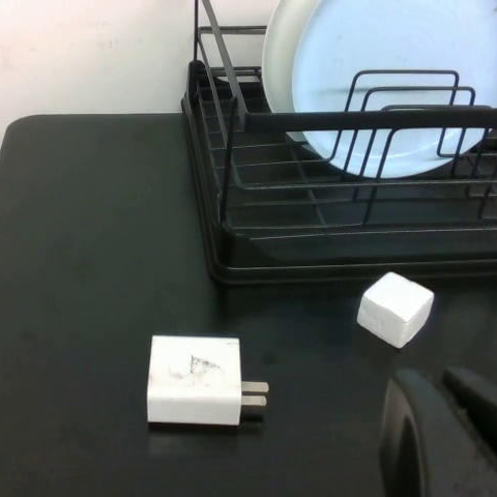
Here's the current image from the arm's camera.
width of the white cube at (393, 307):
5 cm
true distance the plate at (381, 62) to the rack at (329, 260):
20 cm
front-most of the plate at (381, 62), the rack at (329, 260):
the rack
